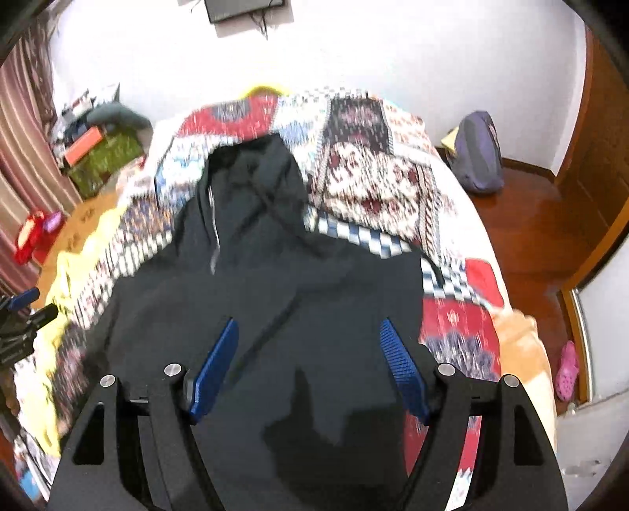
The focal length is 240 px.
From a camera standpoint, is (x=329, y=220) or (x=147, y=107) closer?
(x=329, y=220)

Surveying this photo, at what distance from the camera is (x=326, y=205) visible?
38.1cm

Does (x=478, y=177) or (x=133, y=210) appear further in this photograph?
(x=478, y=177)

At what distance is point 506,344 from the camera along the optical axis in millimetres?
208

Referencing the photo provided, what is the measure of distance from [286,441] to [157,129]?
2.483ft

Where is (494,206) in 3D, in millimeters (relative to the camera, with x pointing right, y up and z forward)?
(1008, 288, 998)

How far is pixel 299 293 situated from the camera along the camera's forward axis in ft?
0.846

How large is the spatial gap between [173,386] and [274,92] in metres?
1.411

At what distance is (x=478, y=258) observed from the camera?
0.338m

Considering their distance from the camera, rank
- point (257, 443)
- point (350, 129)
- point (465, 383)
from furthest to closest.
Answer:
point (350, 129) → point (257, 443) → point (465, 383)

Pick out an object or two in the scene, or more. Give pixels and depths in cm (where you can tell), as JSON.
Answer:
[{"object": "pink sandal", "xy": [568, 370]}, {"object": "white wall", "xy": [354, 51]}, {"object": "purple bag", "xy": [478, 157], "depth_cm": 94.6}]

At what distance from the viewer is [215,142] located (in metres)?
0.497

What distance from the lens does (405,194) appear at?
383 mm

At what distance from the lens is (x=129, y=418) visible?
0.180ft

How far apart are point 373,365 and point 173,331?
0.223 meters

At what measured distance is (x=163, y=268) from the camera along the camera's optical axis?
1.037 feet

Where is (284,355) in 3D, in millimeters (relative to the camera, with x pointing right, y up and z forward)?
(-22, -92, 223)

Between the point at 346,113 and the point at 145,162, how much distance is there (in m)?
0.520
